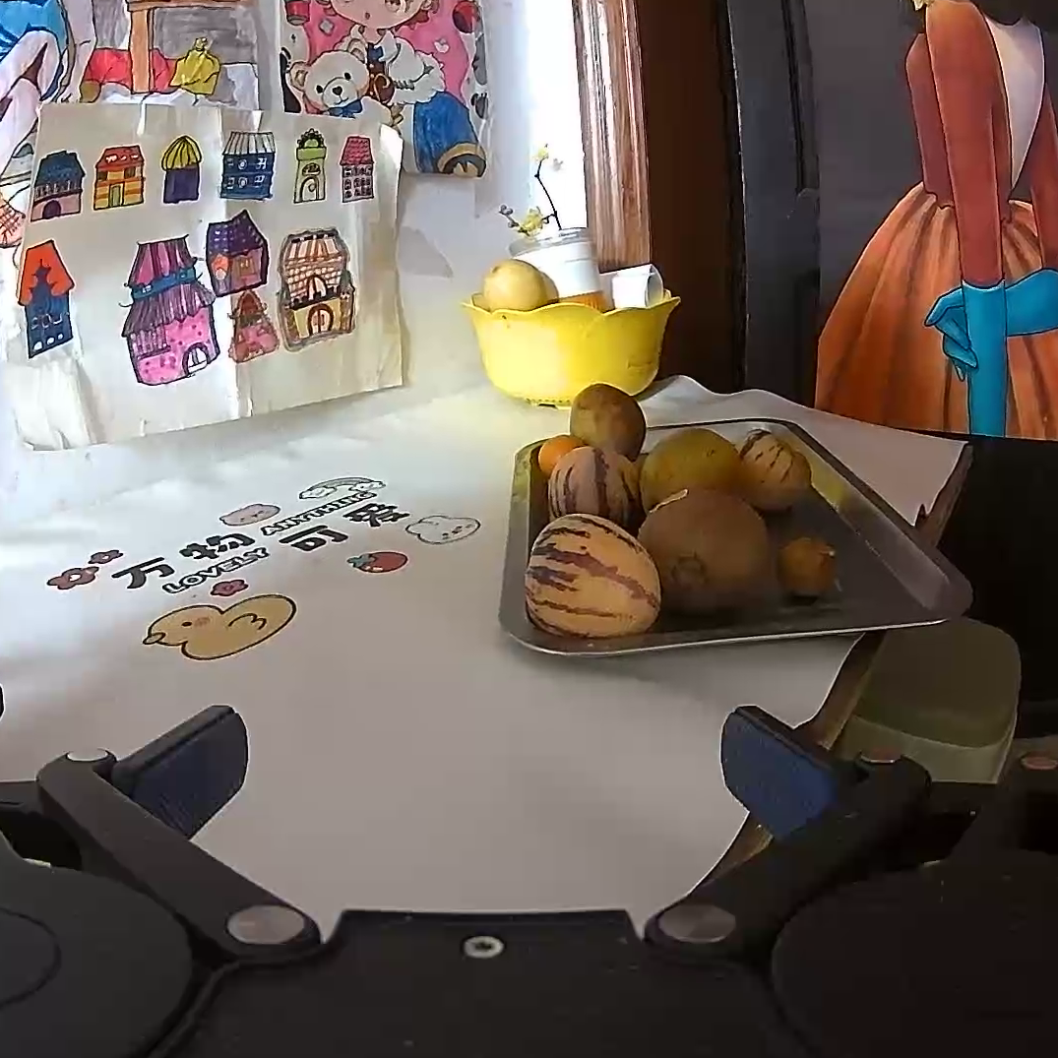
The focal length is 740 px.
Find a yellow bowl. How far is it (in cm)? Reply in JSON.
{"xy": [543, 356], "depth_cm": 63.6}
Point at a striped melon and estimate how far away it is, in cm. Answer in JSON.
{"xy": [592, 584], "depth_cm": 26.2}
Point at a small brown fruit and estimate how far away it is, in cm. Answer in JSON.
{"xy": [806, 565], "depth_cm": 29.6}
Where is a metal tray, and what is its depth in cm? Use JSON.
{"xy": [894, 579], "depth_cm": 30.5}
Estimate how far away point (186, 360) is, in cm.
53.2
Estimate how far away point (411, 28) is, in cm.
60.1
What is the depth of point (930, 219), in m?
0.787
